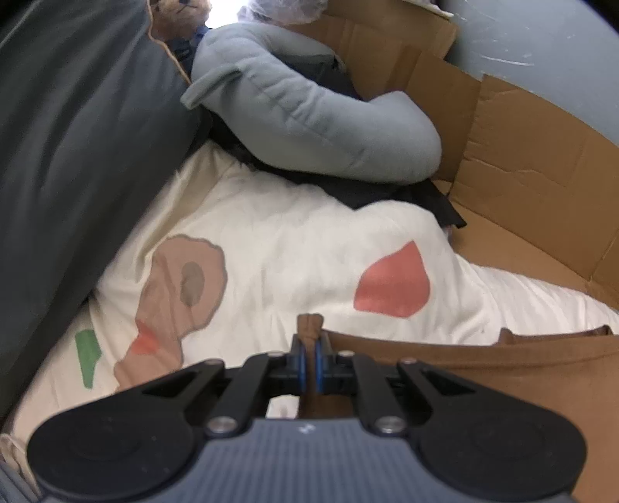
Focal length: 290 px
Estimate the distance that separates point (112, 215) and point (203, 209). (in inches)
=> 3.2 in
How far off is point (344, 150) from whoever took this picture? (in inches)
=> 8.4 in
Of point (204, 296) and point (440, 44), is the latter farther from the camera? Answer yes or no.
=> yes
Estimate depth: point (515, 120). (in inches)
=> 10.4 in
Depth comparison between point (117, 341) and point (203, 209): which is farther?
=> point (203, 209)
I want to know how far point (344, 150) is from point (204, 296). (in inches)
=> 6.1 in
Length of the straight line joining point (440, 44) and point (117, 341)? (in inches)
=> 18.8 in
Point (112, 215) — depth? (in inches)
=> 7.4 in
